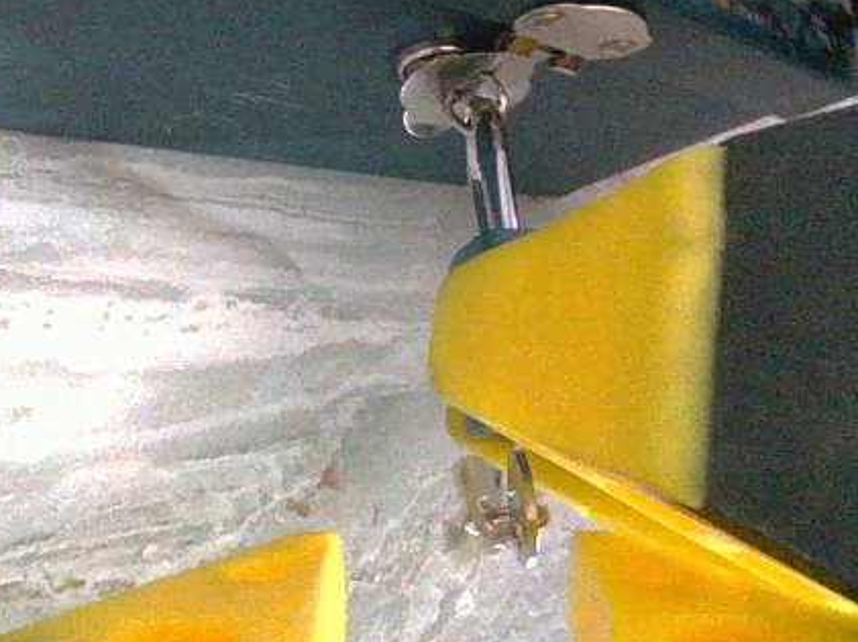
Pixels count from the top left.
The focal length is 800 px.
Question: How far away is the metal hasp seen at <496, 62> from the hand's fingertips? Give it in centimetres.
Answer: Approximately 6.5 centimetres.

